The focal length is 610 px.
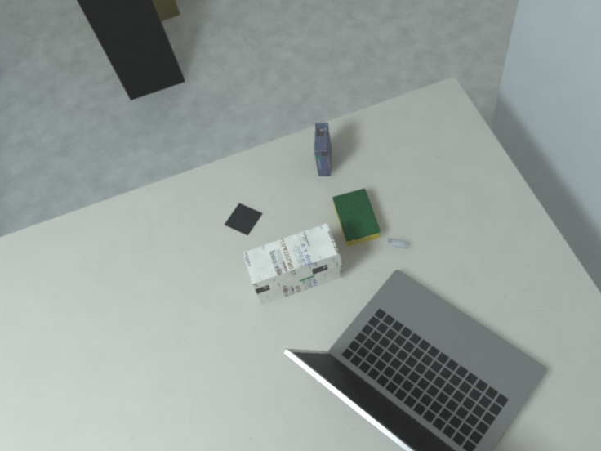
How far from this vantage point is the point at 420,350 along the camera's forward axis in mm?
1059

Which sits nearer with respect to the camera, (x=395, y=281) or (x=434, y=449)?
(x=434, y=449)

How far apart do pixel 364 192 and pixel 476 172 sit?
0.768 ft

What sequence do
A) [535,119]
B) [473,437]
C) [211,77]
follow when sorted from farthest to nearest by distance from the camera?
1. [211,77]
2. [535,119]
3. [473,437]

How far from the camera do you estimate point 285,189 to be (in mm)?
1282

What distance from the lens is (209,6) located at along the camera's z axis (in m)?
2.64

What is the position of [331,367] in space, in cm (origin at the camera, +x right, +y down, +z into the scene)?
(4.9, 22.6, 97.4)

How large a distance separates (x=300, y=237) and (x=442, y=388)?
35.8 cm

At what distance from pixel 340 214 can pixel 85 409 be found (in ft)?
1.95

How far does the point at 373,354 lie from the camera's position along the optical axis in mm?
1066

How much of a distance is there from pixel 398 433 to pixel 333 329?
0.963 ft

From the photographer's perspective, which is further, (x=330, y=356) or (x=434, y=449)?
(x=330, y=356)

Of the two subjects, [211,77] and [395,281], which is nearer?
[395,281]

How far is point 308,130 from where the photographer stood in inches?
53.32

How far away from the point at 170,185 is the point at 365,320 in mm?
525

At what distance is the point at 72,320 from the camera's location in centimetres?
118.9

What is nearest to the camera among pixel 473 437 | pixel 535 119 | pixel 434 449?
pixel 434 449

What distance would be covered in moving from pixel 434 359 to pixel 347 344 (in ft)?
0.50

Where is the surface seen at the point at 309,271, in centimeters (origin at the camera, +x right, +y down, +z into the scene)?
(1.7, 8.3, 110.2)

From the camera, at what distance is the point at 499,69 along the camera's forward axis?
2.26 m

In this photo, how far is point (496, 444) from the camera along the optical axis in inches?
38.12

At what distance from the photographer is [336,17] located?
8.228 ft

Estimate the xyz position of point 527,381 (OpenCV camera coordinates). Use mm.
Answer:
(376, 258, 1011)
